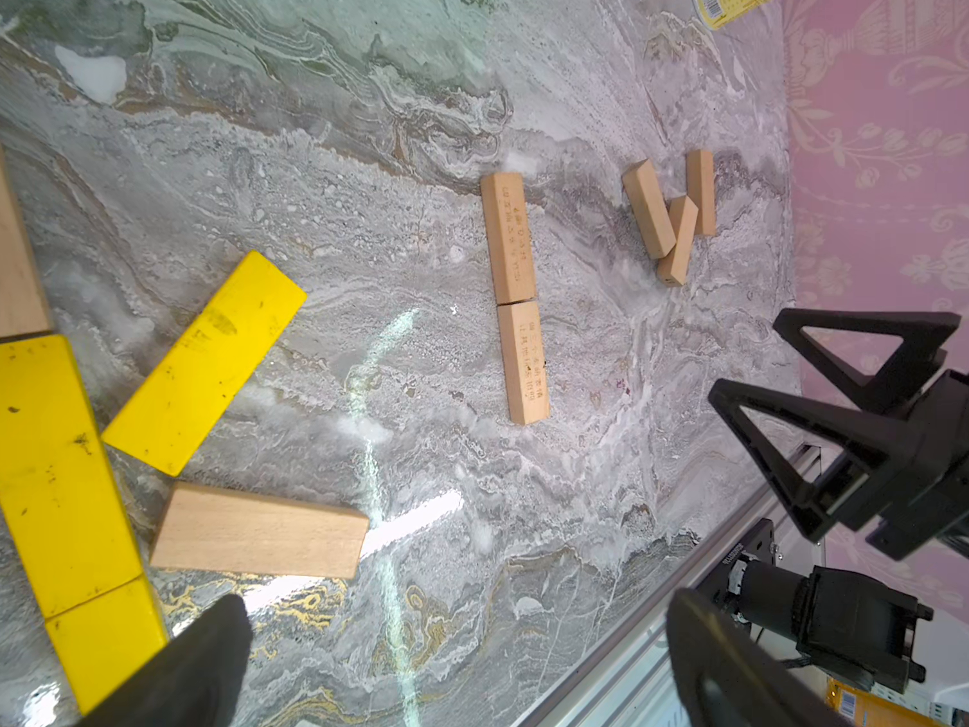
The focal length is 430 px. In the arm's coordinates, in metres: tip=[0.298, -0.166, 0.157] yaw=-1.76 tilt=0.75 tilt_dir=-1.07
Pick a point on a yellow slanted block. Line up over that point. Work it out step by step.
Yellow slanted block: at (205, 365)
Where the gripper would land: (287, 472)
Offset right in the image ≈ -0.036 m
Offset up in the image ≈ 0.049 m
Image right, in the arm's axes = (cos(yaw), sin(yaw)) = (cos(-1.76), sin(-1.76)) = (-0.188, -0.982)
Image up, in the arm's axes = (-sin(yaw), cos(yaw)) = (0.982, -0.188)
Move = offset right × image right + offset up × image up = -0.036 × (-0.188, -0.982) + 0.049 × (0.982, -0.188) = (0.055, 0.026) m
Target = tip + move = (0.298, -0.166) + (0.055, 0.026) = (0.353, -0.140) m
Distance to move = √(0.055² + 0.026²) = 0.061 m
Lined up already (within 0.02 m)? 0.061 ≥ 0.02, so no
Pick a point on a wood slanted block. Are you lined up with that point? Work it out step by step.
Wood slanted block: at (262, 532)
Where the gripper would land: (287, 472)
Offset right in the image ≈ -0.014 m
Offset up in the image ≈ -0.020 m
Image right, in the arm's axes = (cos(yaw), sin(yaw)) = (cos(-1.76), sin(-1.76)) = (-0.188, -0.982)
Image up, in the arm's axes = (-sin(yaw), cos(yaw)) = (0.982, -0.188)
Move = offset right × image right + offset up × image up = -0.014 × (-0.188, -0.982) + (-0.020) × (0.982, -0.188) = (-0.017, 0.018) m
Target = tip + move = (0.298, -0.166) + (-0.017, 0.018) = (0.281, -0.148) m
Distance to move = √((-0.017)² + 0.018²) = 0.025 m
Lined up (within 0.02 m)? 0.025 ≥ 0.02, so no
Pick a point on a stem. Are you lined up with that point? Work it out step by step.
Stem: at (42, 468)
Where the gripper would land: (287, 472)
Offset right in the image ≈ -0.086 m
Offset up in the image ≈ 0.016 m
Image right, in the arm's axes = (cos(yaw), sin(yaw)) = (cos(-1.76), sin(-1.76)) = (-0.188, -0.982)
Image up, in the arm's axes = (-sin(yaw), cos(yaw)) = (0.982, -0.188)
Move = offset right × image right + offset up × image up = -0.086 × (-0.188, -0.982) + 0.016 × (0.982, -0.188) = (0.032, 0.081) m
Target = tip + move = (0.298, -0.166) + (0.032, 0.081) = (0.330, -0.085) m
Distance to move = √(0.032² + 0.081²) = 0.087 m
Lined up (within 0.02 m)? 0.087 ≥ 0.02, so no
